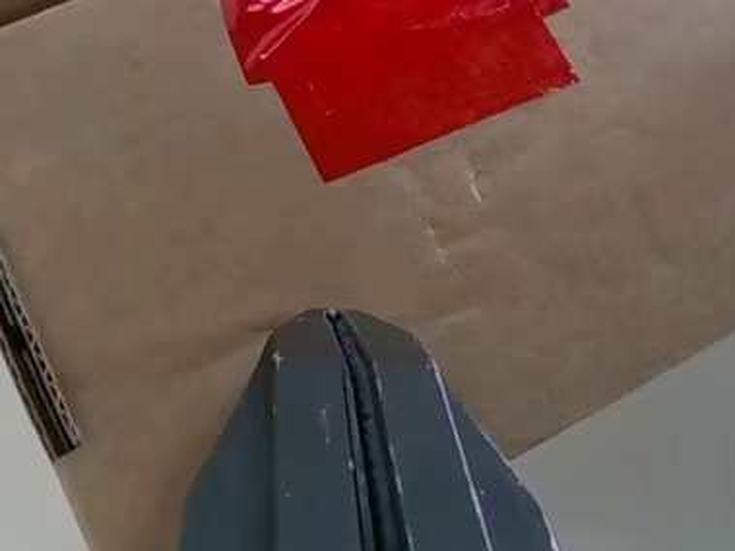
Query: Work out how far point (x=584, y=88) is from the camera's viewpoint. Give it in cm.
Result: Roughly 12.1 centimetres
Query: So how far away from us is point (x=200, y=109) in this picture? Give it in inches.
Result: Roughly 4.2 inches
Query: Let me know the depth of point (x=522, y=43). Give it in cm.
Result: Roughly 12.2 centimetres
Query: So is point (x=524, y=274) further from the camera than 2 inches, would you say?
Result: Yep
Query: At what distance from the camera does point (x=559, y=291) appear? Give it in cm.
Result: Roughly 10.8 centimetres
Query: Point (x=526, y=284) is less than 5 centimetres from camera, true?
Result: Nope
